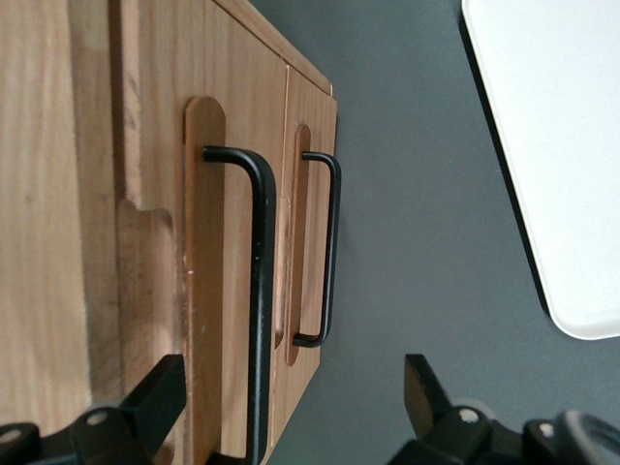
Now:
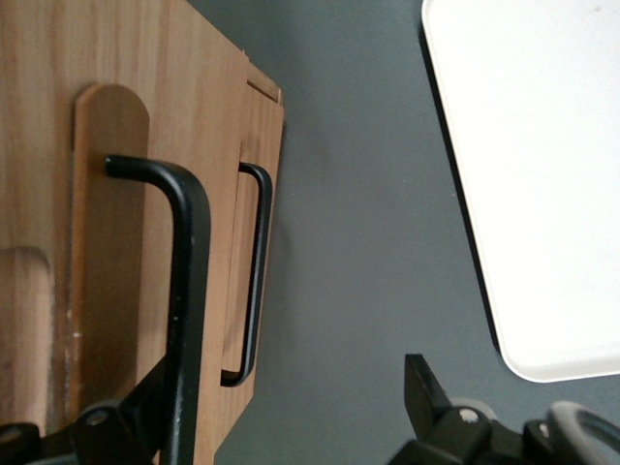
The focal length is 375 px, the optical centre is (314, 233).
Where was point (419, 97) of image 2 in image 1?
[462, 82]
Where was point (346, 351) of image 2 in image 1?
[402, 319]
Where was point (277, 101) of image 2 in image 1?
[330, 95]
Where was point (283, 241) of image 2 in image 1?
[340, 223]
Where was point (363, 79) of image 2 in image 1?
[408, 70]
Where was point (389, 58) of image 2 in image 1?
[432, 48]
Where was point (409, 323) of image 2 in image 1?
[460, 291]
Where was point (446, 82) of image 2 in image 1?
[486, 66]
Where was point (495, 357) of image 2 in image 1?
[544, 318]
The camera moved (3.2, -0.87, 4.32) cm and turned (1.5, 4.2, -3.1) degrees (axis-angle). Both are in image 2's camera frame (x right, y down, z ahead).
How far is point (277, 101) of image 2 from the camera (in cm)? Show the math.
In image 1: (330, 95)
Lens distortion: small
Without the rotation = (330, 95) rotated by (-1.5, -4.2, 3.1) degrees = (310, 107)
Parallax in x = 310 - 277 = 33 px
Pixels from centre = 310 - 314 = -4 px
Depth = (focal length * move right - pixels from centre * move ahead) / parallax = (375 * 3.2 - (-4) * 4.32) / 33 = (1200 - (-17.28)) / 33 = 1217.28 / 33 = 36.9 cm
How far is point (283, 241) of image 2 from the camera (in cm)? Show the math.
In image 1: (340, 223)
Lens distortion: small
Without the rotation = (340, 223) rotated by (-1.5, -4.2, 3.1) degrees = (313, 234)
Parallax in x = 313 - 283 = 30 px
Pixels from centre = 313 - 314 = -1 px
Depth = (focal length * move right - pixels from centre * move ahead) / parallax = (375 * 3.2 - (-1) * 4.32) / 30 = (1200 - (-4.32)) / 30 = 1204.32 / 30 = 40.1 cm
